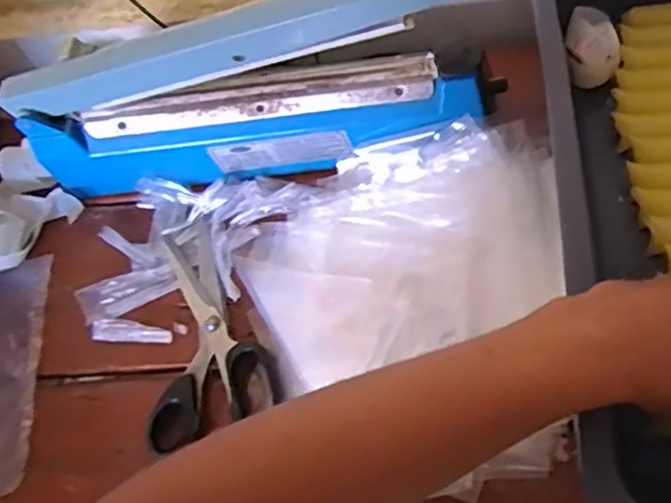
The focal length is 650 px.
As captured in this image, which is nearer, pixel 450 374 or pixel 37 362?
pixel 450 374

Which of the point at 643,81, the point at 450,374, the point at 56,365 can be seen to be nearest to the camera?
the point at 450,374

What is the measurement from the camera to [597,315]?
30.5 cm

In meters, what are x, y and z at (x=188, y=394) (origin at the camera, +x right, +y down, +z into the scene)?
(-0.107, 0.108, 0.566)

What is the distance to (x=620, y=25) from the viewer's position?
21.67 inches

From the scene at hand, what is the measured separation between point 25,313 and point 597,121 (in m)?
0.525

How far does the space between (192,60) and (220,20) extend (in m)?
0.038

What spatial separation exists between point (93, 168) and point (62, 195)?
5.0 centimetres

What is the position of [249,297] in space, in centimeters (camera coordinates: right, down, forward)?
(-6.6, 3.6, 58.7)

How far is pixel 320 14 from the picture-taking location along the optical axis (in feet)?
1.535

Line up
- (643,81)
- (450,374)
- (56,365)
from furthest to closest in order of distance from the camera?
(56,365)
(643,81)
(450,374)

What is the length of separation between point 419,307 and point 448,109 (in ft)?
0.546

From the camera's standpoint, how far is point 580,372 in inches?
11.78

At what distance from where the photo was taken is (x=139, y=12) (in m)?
0.705

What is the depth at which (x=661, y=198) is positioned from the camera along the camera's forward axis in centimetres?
48.5

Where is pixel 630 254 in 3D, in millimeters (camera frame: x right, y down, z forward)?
(236, 3, 484)

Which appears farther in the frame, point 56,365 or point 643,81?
point 56,365

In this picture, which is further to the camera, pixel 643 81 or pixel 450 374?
pixel 643 81

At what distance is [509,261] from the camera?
51.3cm

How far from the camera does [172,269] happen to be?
2.030 feet

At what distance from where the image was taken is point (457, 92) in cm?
52.0

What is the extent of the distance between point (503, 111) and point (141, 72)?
12.01 inches

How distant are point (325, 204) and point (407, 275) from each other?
103mm
